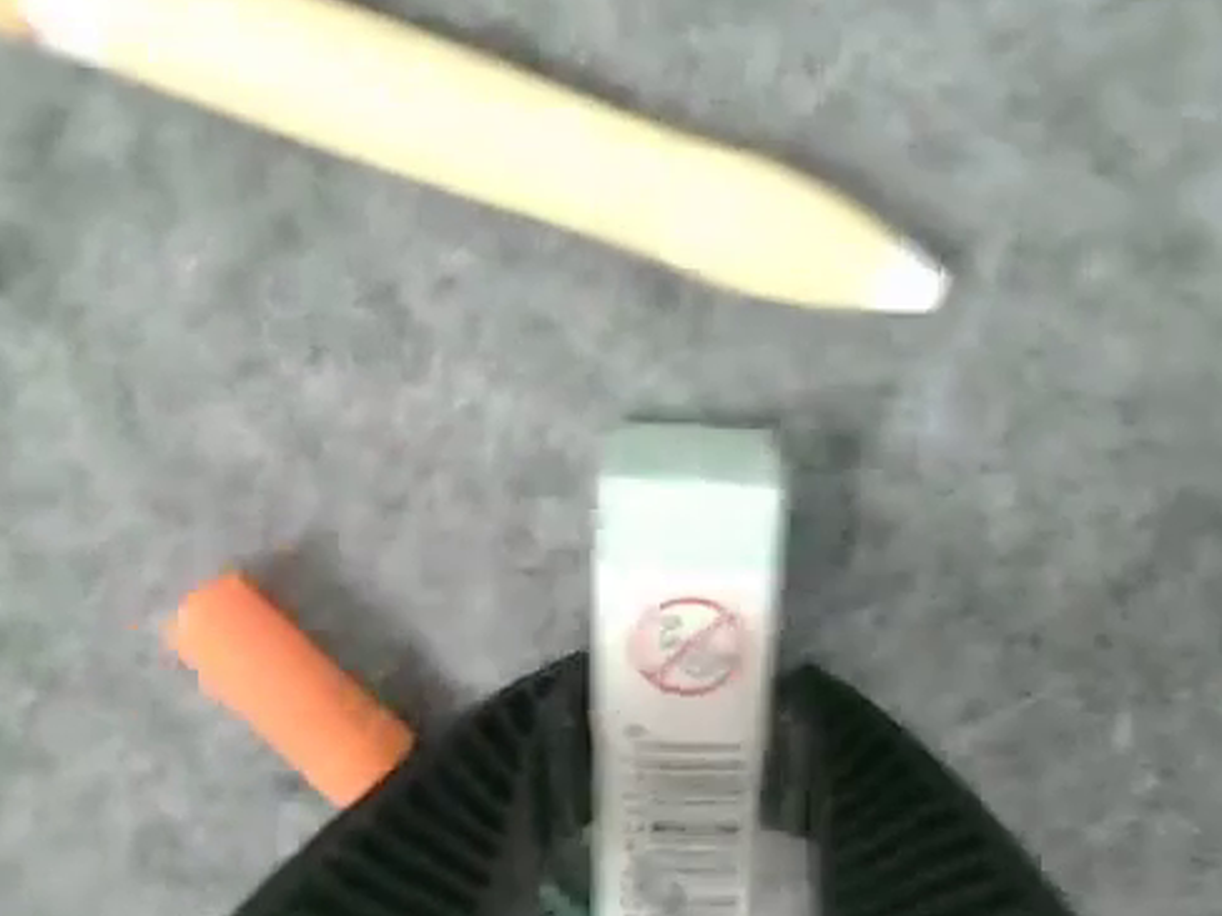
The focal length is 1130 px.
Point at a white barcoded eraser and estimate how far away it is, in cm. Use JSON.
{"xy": [691, 495], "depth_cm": 10.6}
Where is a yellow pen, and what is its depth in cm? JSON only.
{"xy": [217, 33], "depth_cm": 9.1}
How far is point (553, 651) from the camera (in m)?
0.12
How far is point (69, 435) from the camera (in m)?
0.11
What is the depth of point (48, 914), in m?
0.14
